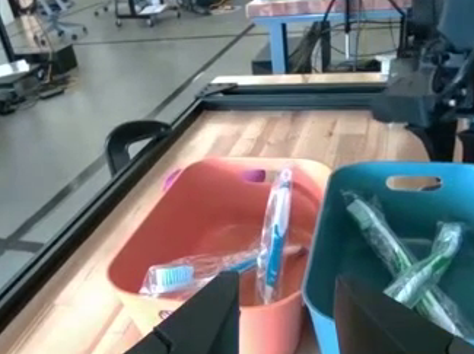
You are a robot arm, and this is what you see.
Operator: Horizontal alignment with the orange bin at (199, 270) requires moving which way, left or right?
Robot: left
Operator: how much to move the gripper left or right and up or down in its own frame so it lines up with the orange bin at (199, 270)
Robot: left 4.5 cm, down 9.9 cm
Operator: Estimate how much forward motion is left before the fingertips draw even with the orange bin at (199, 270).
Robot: about 22.0 cm
